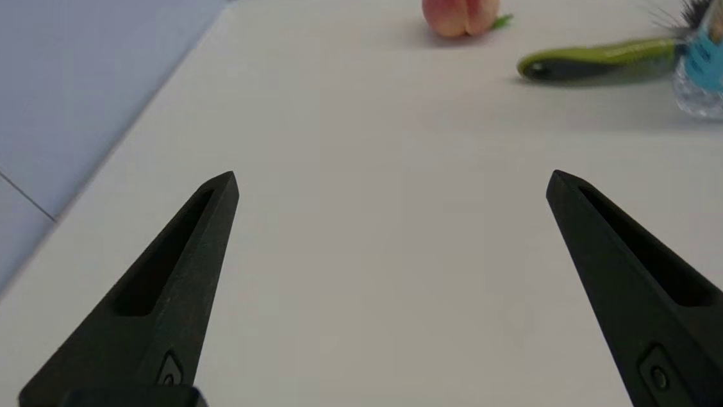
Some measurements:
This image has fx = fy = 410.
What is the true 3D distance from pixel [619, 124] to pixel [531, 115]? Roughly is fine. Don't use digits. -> seven centimetres
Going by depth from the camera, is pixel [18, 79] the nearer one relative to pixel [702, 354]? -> nope
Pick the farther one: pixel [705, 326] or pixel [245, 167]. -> pixel [245, 167]
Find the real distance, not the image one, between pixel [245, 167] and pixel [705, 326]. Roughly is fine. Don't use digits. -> thirty-two centimetres
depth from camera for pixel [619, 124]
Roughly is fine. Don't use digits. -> thirty-two centimetres
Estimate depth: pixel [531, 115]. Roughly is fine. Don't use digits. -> thirty-four centimetres
